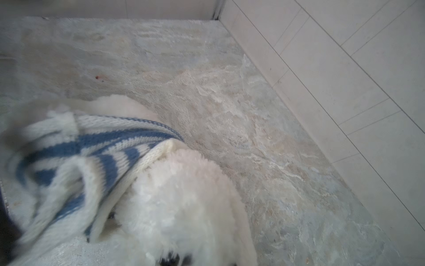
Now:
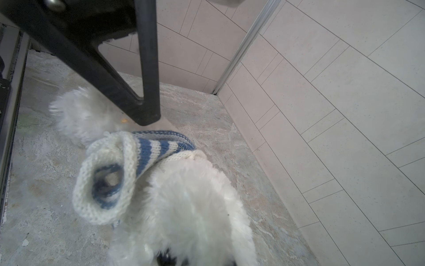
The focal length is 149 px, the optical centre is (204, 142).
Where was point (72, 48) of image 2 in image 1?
moved
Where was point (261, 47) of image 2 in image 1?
out of view
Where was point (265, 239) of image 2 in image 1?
[293, 182]
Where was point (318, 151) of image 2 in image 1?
[368, 65]
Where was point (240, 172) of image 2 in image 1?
[259, 115]
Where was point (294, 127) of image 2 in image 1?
[332, 37]
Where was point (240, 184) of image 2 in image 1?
[260, 128]
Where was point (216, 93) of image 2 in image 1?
[217, 17]
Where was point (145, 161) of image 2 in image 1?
moved
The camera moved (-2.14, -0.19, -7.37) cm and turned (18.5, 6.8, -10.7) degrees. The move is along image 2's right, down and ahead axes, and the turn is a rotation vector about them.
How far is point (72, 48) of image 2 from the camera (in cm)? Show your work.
Same point in image 1: it moved, so can't triangulate
Depth by eye ~ 6.9 cm
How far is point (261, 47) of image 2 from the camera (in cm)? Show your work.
Same point in image 1: out of view, so can't triangulate
Depth by eye ~ 68.8 cm
